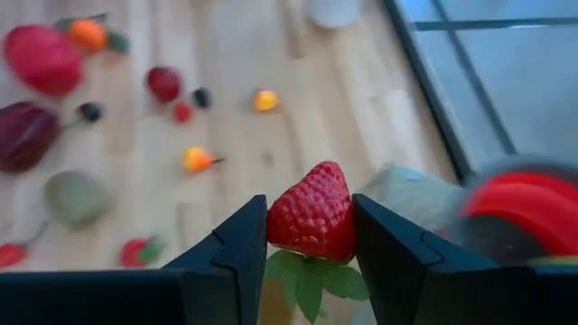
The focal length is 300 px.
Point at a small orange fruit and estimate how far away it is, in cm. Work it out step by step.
Location: (87, 32)
Endpoints: (81, 46), (96, 22)
Size in pixels = sqrt((96 - 81)^2 + (46 - 22)^2) = 28 px
True size: about 4.0 cm
Distance from the camera = focal length * true size / size in pixels = 300 * 4.0 / 28 = 42.9 cm
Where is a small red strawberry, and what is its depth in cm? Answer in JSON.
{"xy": [310, 215], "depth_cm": 9.7}
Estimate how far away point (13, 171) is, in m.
0.334
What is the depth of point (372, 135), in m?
0.446
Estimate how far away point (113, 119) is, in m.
0.393
